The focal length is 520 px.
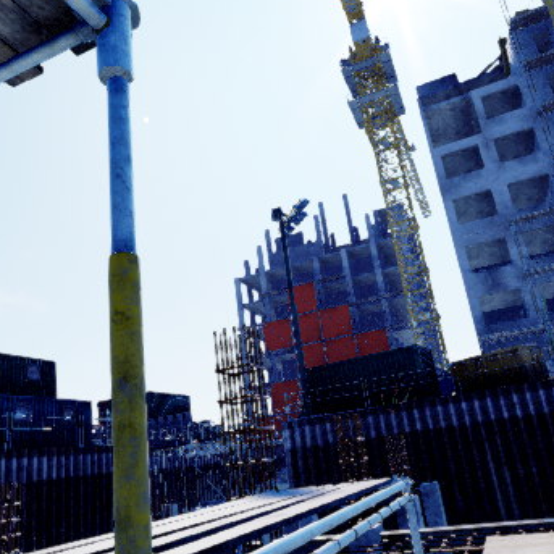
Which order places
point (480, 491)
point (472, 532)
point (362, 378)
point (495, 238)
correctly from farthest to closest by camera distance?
point (495, 238), point (362, 378), point (480, 491), point (472, 532)

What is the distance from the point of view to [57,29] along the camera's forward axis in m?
2.03

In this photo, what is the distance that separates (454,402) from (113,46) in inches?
882

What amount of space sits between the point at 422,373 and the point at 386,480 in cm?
1981

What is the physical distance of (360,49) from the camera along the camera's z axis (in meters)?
60.8

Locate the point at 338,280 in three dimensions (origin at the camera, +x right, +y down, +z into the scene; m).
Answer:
(8.68, 0.54, 72.48)

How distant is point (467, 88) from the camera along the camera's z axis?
4759 centimetres

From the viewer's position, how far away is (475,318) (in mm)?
37257

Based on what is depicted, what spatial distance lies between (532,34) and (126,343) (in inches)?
1926

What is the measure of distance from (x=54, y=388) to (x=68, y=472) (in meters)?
7.88

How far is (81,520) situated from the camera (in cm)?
2197

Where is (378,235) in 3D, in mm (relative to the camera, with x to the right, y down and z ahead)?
(15026, -6075, 76024)

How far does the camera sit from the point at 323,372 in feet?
85.4

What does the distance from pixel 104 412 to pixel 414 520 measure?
44442 mm

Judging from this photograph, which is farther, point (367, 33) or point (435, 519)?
point (367, 33)

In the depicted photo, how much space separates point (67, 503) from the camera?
852 inches

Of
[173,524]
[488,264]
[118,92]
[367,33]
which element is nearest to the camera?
[118,92]

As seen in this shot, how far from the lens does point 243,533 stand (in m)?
2.12

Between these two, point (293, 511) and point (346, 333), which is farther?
point (346, 333)

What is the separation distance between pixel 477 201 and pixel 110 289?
146 ft

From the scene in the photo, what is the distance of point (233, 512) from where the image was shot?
3.20 meters

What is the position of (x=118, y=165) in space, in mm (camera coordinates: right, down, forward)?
(-520, -365, 1711)

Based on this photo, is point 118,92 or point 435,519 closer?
point 118,92
